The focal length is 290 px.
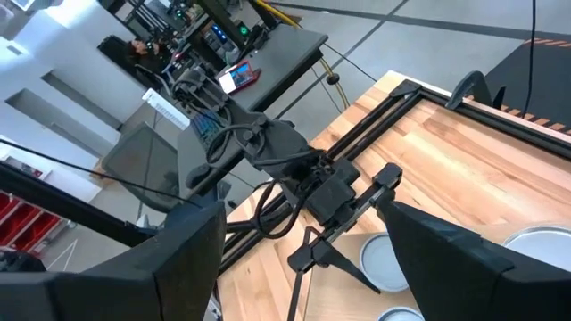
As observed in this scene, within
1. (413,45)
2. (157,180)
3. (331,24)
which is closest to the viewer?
(157,180)

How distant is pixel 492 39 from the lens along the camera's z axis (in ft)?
6.12

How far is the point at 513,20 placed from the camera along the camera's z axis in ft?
6.08

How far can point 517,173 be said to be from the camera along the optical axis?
488mm

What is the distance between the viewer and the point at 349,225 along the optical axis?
0.37m

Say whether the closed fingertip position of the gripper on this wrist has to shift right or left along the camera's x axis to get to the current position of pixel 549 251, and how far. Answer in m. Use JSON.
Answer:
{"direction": "right", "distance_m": 0.193}

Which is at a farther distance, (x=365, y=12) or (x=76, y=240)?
(x=76, y=240)

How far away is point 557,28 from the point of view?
1594 millimetres

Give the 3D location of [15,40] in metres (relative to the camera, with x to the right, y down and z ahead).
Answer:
(-4.295, -1.957, 4.610)

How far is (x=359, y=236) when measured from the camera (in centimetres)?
42.9

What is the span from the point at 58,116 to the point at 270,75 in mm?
5352

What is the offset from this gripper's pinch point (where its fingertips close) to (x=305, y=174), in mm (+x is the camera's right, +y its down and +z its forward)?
(19, -3, 263)

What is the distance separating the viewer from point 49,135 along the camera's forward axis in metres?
4.50

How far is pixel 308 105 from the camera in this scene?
9.077ft

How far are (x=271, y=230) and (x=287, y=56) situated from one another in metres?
0.63

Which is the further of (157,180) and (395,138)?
(157,180)

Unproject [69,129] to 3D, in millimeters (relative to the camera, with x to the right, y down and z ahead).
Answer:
(-3730, -567, 4991)

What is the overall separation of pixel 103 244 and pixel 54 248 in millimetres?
1987

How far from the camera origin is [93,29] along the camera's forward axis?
4946mm

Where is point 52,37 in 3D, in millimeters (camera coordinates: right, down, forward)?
(-3850, -2077, 4773)

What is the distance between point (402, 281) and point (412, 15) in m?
2.86

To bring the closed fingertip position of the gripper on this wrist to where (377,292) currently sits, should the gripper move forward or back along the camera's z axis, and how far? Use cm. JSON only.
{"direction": "forward", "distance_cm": 26.0}

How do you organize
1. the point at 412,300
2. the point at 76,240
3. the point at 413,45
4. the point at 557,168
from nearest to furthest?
the point at 412,300 → the point at 557,168 → the point at 413,45 → the point at 76,240

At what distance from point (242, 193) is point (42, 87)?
472.9 cm

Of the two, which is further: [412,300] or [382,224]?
[382,224]

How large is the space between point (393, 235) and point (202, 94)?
436 mm

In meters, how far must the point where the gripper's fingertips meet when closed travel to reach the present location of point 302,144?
0.24
